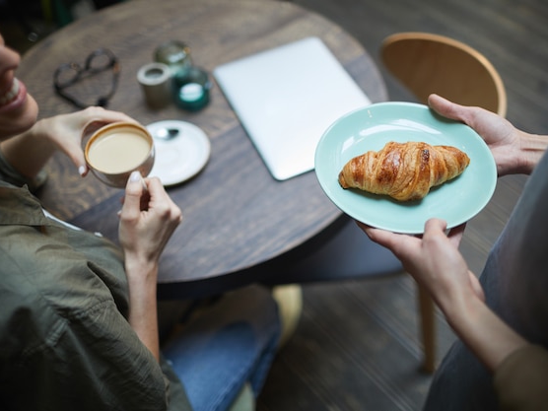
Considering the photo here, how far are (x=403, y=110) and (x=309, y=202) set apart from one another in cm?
30

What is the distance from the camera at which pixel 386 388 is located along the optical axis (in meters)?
1.52

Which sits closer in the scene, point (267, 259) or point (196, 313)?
point (267, 259)

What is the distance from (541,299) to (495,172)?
0.92ft

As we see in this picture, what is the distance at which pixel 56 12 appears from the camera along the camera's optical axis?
2681 mm

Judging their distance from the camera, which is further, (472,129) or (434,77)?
(434,77)

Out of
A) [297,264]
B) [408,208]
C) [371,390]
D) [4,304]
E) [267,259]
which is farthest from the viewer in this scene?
[371,390]

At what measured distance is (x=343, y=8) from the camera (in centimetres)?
292

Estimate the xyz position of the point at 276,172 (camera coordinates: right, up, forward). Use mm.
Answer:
(6, 77, 1115)

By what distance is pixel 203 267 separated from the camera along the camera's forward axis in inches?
39.2

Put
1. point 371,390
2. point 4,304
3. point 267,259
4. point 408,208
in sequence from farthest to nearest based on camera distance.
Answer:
point 371,390, point 267,259, point 408,208, point 4,304

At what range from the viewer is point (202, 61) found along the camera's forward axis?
1375 mm

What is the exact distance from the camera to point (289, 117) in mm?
1174

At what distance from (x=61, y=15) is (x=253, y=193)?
2.14m

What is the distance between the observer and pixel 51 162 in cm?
120

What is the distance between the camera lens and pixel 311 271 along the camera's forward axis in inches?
50.2

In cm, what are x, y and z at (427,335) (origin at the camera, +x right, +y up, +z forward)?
(49, -41, 149)

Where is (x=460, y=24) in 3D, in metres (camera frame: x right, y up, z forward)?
(1.10, 1.07, 2.74)

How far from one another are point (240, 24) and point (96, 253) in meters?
0.90

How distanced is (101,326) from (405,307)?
126 cm

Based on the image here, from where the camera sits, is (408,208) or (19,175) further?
(19,175)

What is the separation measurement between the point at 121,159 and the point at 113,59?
56 centimetres

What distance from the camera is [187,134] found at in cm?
120
